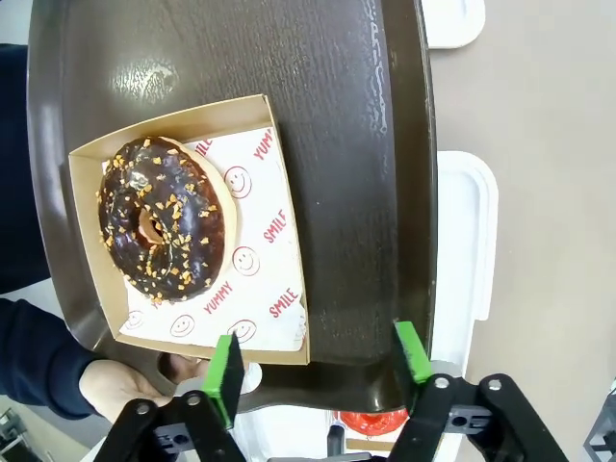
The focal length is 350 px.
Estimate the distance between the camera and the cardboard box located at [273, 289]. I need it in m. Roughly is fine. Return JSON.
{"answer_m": 0.18}
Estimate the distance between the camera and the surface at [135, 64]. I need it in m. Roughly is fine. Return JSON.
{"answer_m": 0.19}
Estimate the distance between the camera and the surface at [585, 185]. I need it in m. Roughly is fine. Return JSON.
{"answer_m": 0.30}
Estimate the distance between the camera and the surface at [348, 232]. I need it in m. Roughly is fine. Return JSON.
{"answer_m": 0.18}
